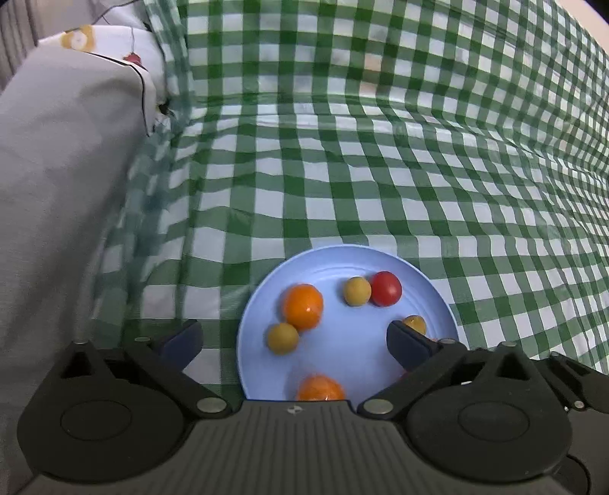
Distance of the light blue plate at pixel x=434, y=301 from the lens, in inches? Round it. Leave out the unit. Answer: 10
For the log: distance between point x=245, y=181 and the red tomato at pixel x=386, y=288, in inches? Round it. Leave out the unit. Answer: 8
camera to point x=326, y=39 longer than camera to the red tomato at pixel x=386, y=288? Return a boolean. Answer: True
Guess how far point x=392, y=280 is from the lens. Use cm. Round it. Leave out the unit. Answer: 25
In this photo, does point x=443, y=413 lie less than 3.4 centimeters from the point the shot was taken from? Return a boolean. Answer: False
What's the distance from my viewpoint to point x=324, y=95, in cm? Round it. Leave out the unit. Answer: 45
